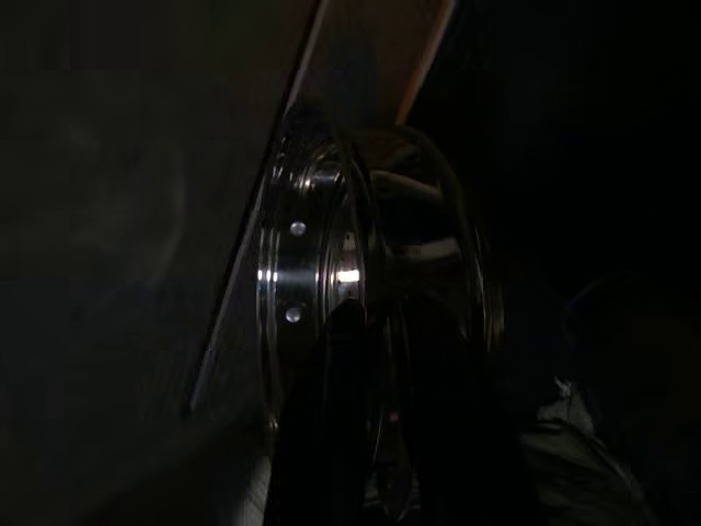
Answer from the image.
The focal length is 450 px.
Q1. From the camera, how far is the surface at (306, 335)?
A1. 23.6cm.

Q2. From the camera, how far is the surface at (451, 256)?
A2. 11.2cm.

Q3. From the camera, how far is the surface at (239, 278)?
A3. 40.5cm.

Q4. From the camera, how far is the surface at (371, 205)?
A4. 10.6cm.

Q5. From the camera, how far is the surface at (391, 293)?
A5. 10.1cm.

Q6. From the camera, how far is the surface at (242, 269)?
A6. 40.4cm.

